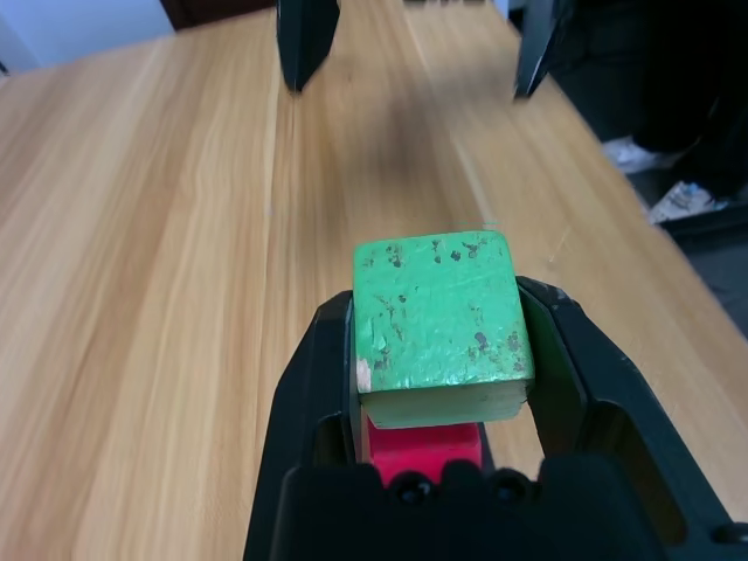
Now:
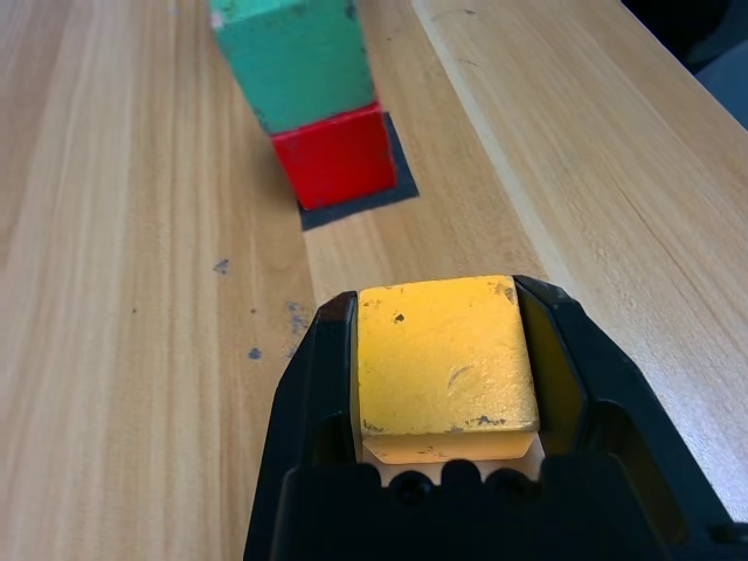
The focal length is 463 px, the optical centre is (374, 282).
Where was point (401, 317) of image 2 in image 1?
moved
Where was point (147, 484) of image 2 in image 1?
out of view
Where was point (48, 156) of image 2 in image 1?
[143, 358]
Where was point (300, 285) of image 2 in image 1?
out of view
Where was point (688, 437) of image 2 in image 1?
out of view
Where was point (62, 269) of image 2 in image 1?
[145, 502]
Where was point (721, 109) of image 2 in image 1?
out of view
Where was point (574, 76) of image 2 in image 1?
[657, 362]
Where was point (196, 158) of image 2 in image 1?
hidden
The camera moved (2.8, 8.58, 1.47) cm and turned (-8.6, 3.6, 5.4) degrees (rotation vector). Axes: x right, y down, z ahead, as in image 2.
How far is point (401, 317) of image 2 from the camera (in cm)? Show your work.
In image 1: it moved, so can't triangulate
Depth ≈ 11.6 cm
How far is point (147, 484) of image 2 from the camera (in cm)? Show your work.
In image 1: out of view, so can't triangulate
Depth ≈ 14.8 cm
